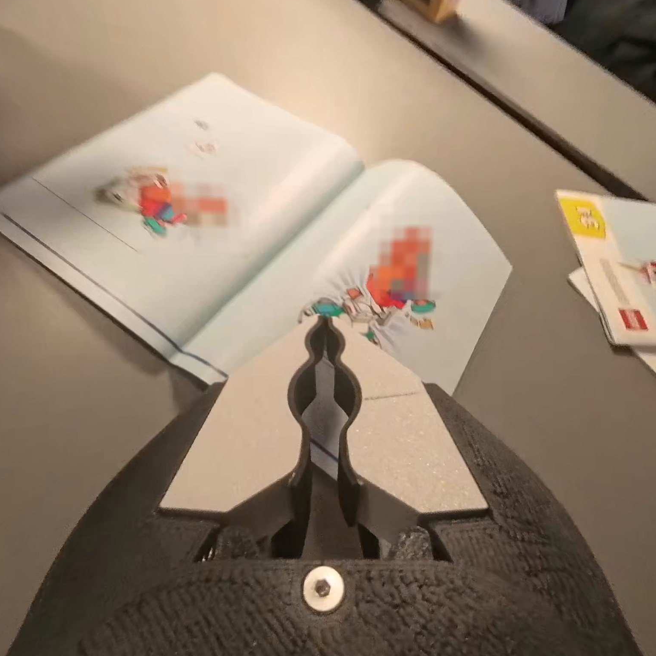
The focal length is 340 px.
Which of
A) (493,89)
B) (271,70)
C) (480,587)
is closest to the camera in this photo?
(480,587)

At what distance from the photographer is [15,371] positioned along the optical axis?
142 mm

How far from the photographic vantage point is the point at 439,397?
0.090m

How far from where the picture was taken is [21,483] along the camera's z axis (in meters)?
0.124

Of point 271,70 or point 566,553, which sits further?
point 271,70

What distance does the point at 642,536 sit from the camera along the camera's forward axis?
0.160 meters

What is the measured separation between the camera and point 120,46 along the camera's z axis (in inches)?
9.69

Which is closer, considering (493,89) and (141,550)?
(141,550)

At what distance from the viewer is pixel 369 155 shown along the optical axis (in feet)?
0.806

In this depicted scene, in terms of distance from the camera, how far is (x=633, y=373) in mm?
204

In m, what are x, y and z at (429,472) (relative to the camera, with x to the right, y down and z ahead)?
(0.021, 0.030, 0.070)

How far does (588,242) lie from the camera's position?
246 mm

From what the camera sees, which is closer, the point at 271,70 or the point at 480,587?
the point at 480,587

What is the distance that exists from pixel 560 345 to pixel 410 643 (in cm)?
20.7

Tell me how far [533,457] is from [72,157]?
291 millimetres

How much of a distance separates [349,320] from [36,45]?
0.876 ft

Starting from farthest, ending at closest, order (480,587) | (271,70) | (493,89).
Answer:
(493,89)
(271,70)
(480,587)

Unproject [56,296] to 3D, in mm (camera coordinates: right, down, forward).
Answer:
(-125, -13, 159)

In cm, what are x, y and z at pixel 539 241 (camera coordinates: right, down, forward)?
(14.4, -5.7, 23.9)

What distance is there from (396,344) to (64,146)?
0.214 m

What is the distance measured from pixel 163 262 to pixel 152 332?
0.130 ft

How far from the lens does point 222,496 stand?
0.065 metres

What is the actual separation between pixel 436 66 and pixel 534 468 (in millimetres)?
329
